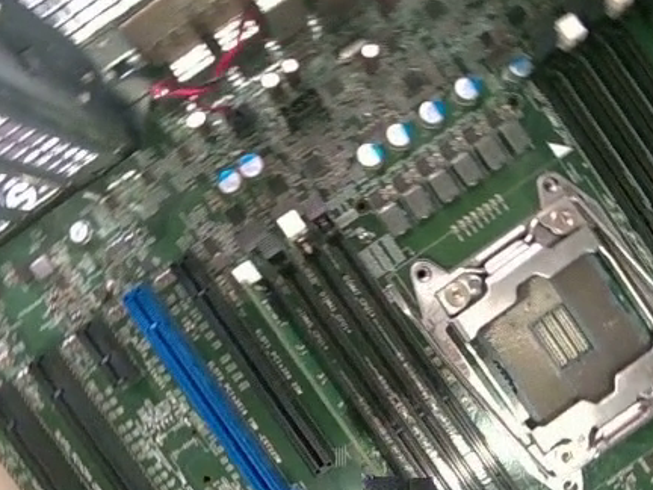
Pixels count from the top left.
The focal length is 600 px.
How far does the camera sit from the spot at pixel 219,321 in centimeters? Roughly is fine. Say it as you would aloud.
twenty-one centimetres
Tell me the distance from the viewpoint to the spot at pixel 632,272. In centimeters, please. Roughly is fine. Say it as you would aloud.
twenty-one centimetres
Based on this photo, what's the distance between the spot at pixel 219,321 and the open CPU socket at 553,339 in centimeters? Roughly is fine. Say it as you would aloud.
twelve centimetres
